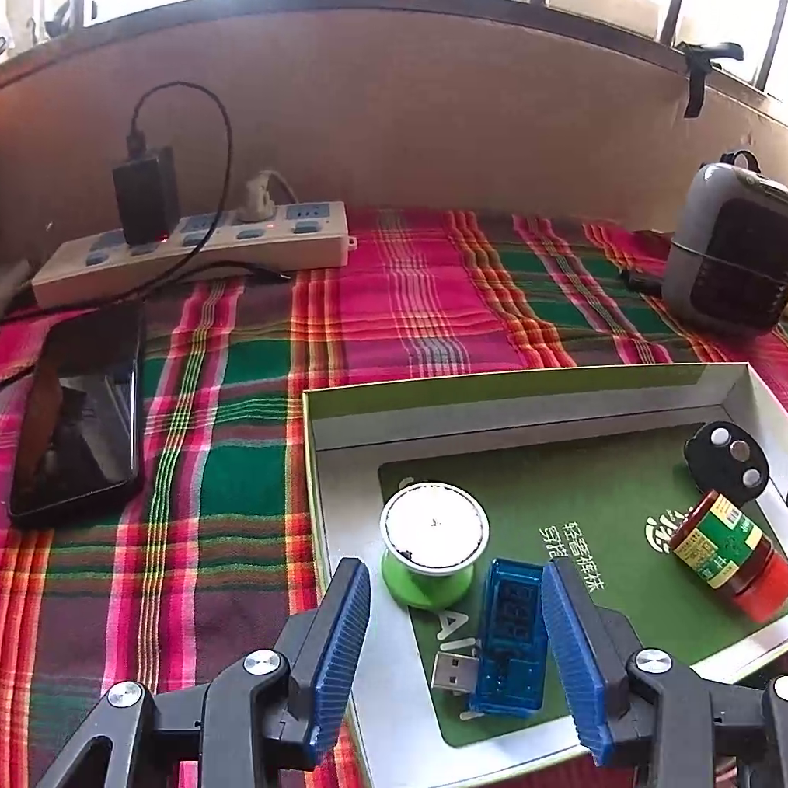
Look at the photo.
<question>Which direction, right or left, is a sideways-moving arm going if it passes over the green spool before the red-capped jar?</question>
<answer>Right</answer>
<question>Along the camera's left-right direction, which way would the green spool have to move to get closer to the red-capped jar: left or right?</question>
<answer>Right</answer>
